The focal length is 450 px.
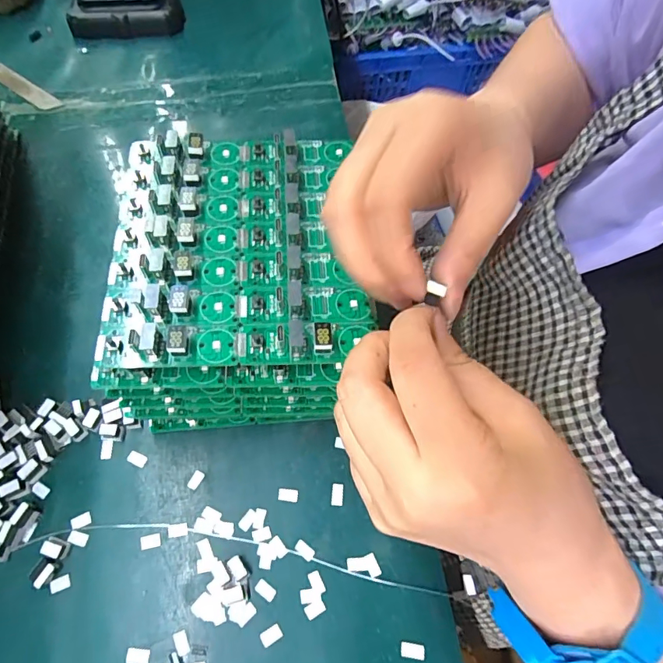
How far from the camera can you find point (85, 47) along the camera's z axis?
1.436 ft

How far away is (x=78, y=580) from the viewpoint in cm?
23.8

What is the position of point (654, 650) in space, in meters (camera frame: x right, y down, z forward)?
(0.120, 0.121, 0.171)

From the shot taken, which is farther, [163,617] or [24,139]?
[24,139]

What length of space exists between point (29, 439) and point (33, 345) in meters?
0.071

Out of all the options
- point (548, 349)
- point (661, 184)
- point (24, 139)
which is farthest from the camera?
point (24, 139)

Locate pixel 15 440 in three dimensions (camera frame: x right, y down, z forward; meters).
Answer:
(-0.198, 0.068, 0.261)

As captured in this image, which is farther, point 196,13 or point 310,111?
point 196,13

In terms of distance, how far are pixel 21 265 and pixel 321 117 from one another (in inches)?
10.77

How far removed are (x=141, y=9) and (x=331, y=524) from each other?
49.1cm

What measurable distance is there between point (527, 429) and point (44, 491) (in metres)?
0.271

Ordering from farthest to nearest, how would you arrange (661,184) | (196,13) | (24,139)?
(196,13)
(24,139)
(661,184)

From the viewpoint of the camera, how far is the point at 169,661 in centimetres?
22.2

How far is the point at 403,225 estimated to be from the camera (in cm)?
16.7

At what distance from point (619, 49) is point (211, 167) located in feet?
0.773

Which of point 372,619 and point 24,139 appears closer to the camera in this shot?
point 372,619

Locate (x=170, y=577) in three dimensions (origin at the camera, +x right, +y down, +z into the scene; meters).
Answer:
(-0.093, 0.141, 0.242)

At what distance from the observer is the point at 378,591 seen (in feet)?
0.798

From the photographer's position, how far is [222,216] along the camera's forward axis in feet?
0.828

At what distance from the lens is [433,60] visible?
102.9 centimetres

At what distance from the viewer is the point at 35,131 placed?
1.273 feet

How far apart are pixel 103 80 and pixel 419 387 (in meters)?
0.443

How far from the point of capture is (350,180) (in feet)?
0.592
